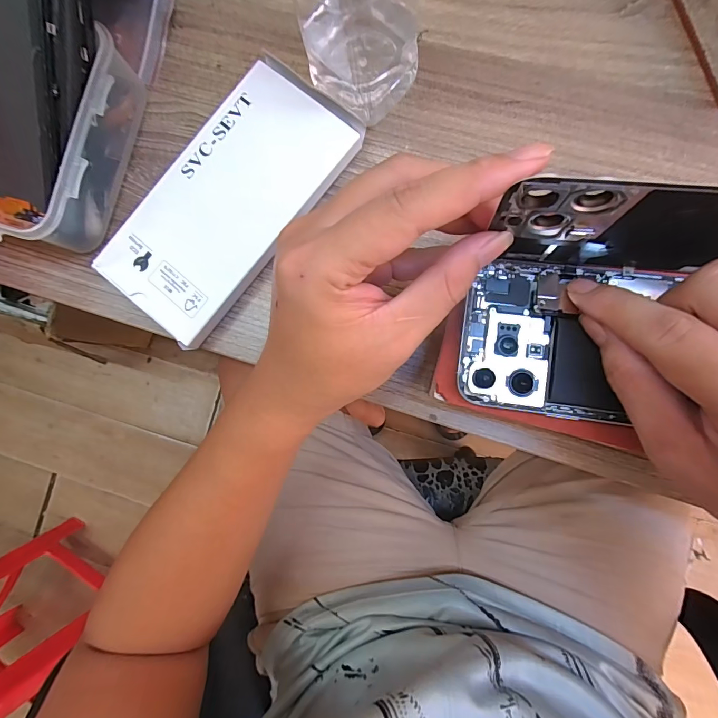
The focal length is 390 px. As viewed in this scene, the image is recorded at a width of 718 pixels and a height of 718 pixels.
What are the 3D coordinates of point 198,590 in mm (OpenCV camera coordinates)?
(-107, 154, 261)

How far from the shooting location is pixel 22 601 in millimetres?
1034

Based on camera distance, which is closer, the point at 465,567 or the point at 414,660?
the point at 414,660

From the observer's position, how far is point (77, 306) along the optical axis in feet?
0.894

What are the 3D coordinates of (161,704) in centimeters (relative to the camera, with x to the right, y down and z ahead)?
(-12.4, 21.7, 24.6)

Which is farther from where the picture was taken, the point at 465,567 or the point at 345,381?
the point at 465,567

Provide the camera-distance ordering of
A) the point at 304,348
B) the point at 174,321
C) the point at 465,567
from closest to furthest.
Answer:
the point at 304,348 < the point at 174,321 < the point at 465,567

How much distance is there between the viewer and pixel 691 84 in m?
0.245

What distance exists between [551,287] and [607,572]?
0.320 metres

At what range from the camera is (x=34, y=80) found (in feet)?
0.703

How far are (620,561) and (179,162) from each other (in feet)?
1.633

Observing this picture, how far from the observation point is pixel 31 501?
3.404ft

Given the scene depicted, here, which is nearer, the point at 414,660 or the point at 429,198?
the point at 429,198

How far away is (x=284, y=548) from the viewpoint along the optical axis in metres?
0.407

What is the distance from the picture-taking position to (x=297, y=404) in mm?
198

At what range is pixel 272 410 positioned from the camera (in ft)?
0.677

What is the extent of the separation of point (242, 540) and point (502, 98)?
1.129 feet

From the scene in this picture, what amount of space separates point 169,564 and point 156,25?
14.31 inches

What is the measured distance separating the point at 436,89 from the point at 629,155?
130 mm

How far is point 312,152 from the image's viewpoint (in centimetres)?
25.0

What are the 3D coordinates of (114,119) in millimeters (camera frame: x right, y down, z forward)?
(-164, -161, 264)

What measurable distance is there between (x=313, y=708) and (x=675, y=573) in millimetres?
361

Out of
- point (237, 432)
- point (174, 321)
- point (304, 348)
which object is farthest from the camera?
point (174, 321)
